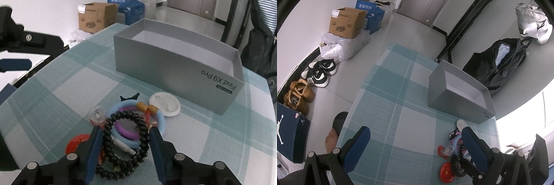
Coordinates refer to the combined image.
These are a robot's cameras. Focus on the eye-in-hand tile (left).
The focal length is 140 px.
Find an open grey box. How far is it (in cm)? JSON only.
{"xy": [168, 63], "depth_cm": 16.3}
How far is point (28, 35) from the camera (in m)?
0.08
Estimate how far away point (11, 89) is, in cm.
62.6
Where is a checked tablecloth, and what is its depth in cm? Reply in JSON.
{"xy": [77, 86], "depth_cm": 20.4}
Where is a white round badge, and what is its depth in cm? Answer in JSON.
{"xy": [165, 105], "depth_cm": 17.6}
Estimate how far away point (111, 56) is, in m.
0.26
